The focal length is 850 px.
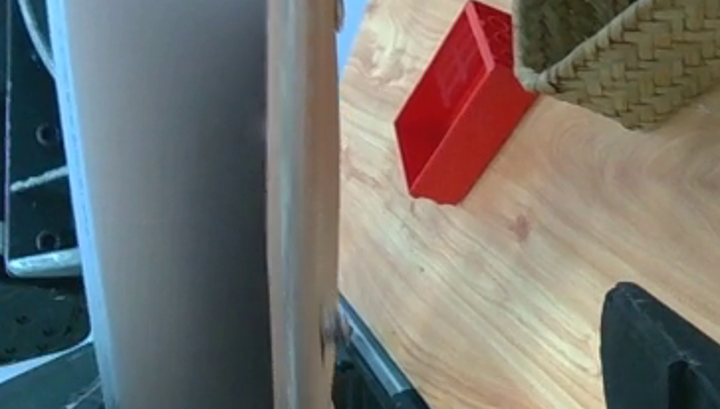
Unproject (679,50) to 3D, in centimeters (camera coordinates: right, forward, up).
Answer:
(11.8, 30.1, 5.7)

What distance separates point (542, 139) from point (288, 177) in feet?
1.196

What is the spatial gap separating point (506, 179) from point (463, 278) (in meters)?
0.062

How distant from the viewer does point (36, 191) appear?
242mm

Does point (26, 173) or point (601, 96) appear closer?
point (26, 173)

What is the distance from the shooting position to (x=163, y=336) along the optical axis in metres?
0.086

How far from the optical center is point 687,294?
1.032 feet

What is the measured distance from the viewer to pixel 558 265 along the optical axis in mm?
395

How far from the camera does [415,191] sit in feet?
1.589

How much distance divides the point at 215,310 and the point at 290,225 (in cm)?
1.5

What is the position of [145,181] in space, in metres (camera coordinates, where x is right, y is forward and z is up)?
(-0.020, 0.083, 0.002)

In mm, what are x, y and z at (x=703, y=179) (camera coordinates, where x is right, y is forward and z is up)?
(134, 320, 10)

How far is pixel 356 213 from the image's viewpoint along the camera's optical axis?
0.639 meters

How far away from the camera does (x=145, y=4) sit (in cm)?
8.1

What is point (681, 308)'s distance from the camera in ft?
1.036

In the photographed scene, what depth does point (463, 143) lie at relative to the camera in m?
0.461

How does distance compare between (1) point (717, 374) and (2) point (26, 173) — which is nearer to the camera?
(1) point (717, 374)

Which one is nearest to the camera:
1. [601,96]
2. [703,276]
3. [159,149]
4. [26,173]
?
[159,149]

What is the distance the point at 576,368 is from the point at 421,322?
15.0 cm

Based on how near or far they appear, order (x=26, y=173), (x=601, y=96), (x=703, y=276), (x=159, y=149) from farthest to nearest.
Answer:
(x=601, y=96) > (x=703, y=276) > (x=26, y=173) > (x=159, y=149)

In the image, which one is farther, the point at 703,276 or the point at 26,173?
the point at 703,276

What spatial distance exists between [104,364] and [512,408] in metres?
0.344
